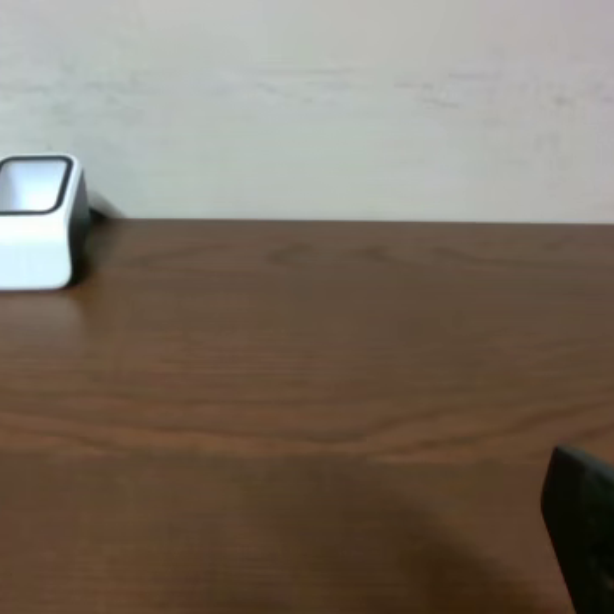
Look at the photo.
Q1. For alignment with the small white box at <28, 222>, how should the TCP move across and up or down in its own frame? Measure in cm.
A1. 18.8 centimetres to the left, then 5.6 centimetres down

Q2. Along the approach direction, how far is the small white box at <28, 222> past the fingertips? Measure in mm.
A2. Approximately 369 millimetres

